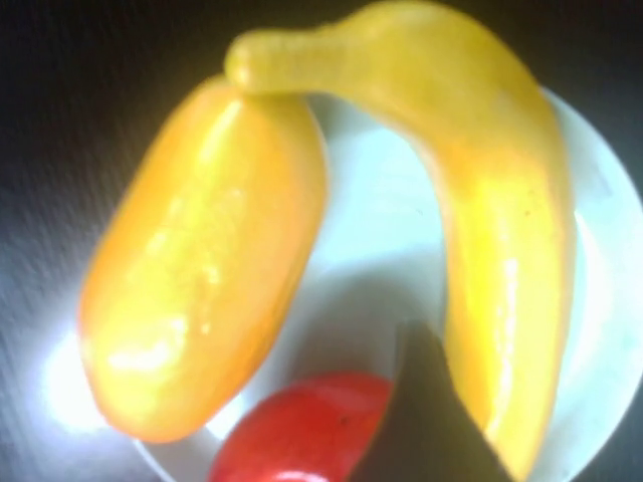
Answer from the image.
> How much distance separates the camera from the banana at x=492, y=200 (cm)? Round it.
17 cm
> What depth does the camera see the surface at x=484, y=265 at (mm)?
172 mm
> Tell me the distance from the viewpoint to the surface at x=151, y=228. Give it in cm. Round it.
15 cm
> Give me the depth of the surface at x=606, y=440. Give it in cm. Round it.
23 cm
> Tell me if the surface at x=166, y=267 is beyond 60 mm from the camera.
yep
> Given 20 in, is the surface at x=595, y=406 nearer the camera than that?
yep
